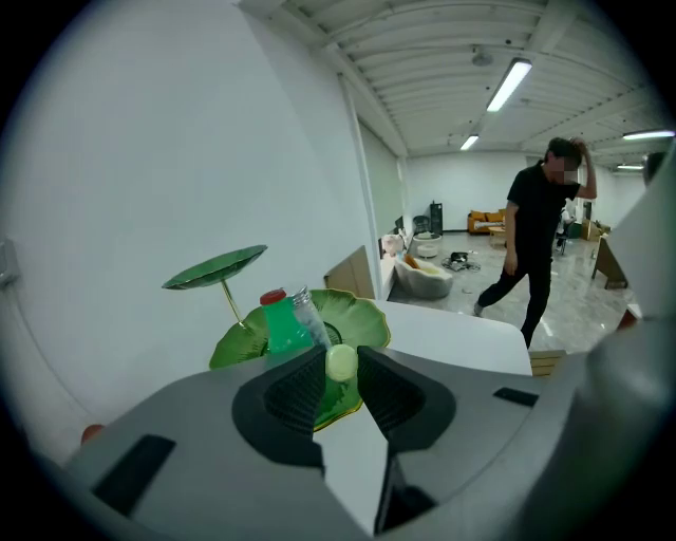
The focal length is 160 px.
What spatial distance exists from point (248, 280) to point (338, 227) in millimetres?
675

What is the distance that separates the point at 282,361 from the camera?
0.246 ft

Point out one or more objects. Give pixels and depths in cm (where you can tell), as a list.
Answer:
- green bottle (284, 329): 11.8 cm
- clear bottle (308, 315)
- green leaf-shaped dish (364, 317): 19.3 cm
- small pale ball (342, 362): 10.1 cm

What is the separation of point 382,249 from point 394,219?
0.975 m

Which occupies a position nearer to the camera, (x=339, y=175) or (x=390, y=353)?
(x=390, y=353)

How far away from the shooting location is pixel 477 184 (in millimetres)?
3831

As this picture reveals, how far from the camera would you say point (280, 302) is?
11.6 centimetres

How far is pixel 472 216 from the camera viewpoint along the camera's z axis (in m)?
4.088

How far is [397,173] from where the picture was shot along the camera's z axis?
159.13 inches

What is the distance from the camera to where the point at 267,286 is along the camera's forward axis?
1.908 feet

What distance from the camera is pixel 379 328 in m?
0.165

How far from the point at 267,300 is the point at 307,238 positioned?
0.698 m

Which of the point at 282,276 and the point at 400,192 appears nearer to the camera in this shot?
the point at 282,276

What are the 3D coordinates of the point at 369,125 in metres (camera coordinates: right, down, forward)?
(0.471, -2.393, 2.125)

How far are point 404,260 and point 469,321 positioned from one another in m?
2.143

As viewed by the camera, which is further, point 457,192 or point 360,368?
point 457,192

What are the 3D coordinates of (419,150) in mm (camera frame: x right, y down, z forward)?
(2492, -3712, 4072)

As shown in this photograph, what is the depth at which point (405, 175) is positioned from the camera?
4.329 meters
